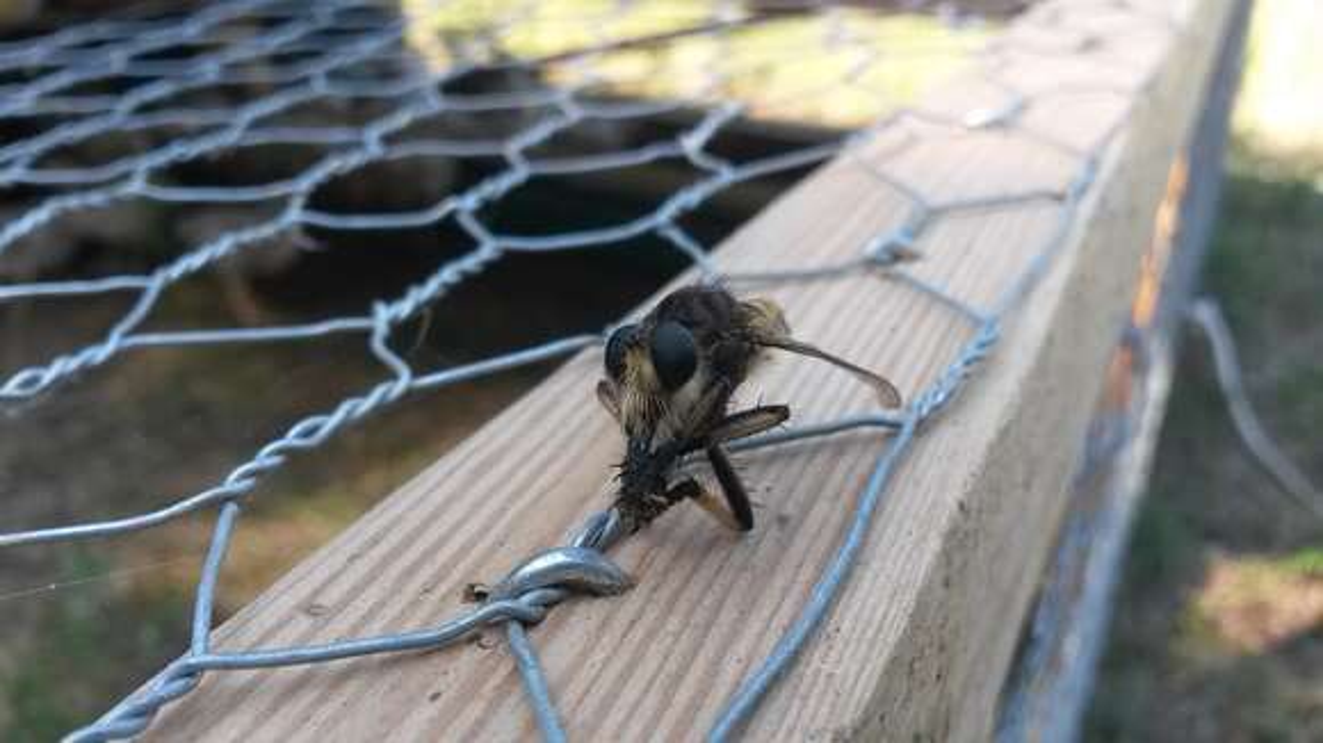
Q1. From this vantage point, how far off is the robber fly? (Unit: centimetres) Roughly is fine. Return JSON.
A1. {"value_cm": 12}

